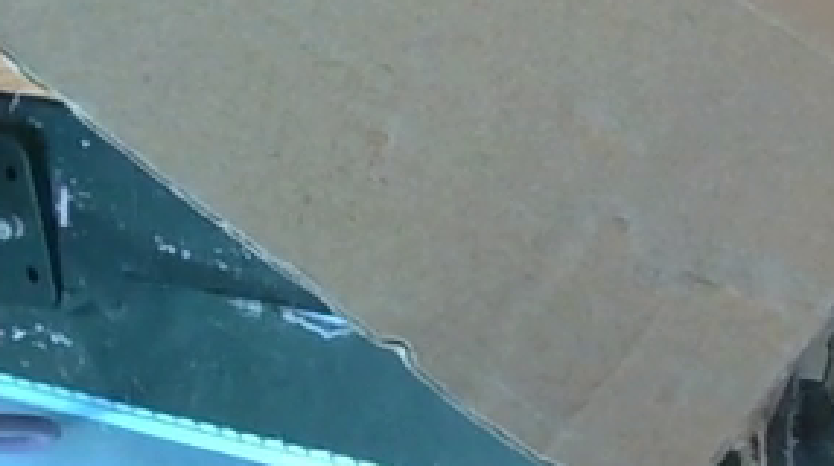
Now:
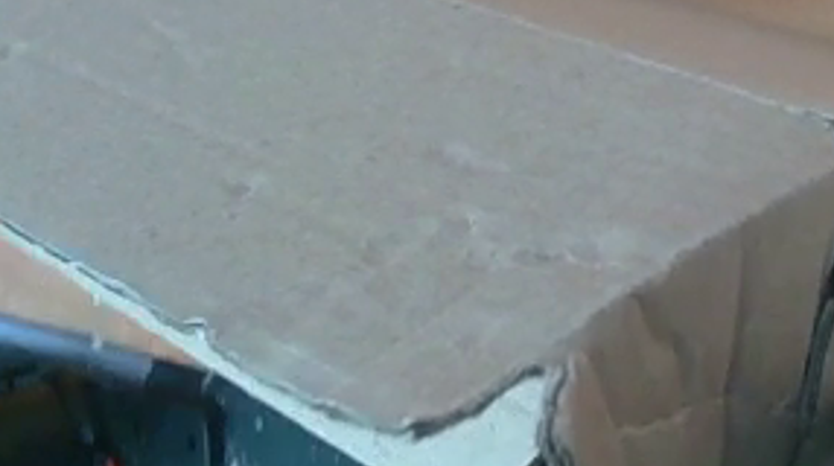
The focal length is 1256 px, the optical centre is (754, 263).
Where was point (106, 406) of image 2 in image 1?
out of view
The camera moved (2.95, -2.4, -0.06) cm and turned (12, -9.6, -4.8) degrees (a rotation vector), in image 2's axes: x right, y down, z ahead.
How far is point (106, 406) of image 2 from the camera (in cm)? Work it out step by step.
In image 1: out of view, so can't triangulate
Estimated depth ≈ 53.2 cm
